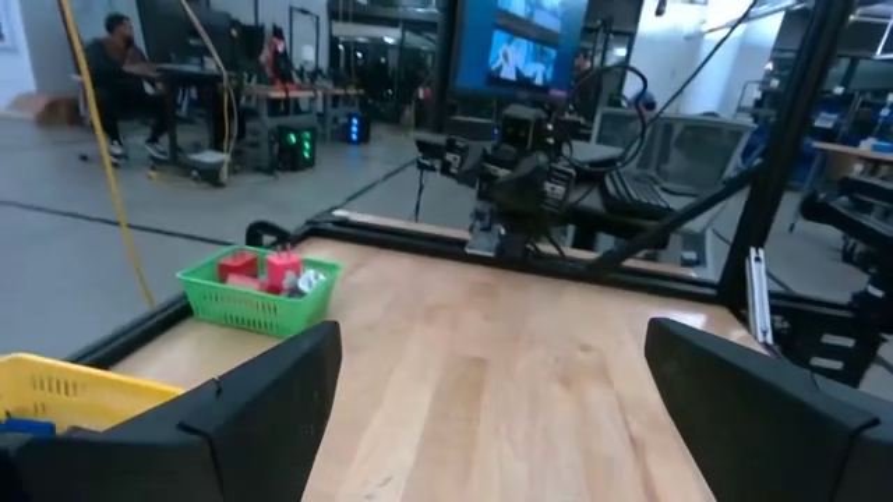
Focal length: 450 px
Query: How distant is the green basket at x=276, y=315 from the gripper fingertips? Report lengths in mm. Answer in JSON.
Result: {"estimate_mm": 436}
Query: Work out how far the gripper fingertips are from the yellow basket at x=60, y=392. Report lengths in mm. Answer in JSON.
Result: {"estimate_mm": 393}
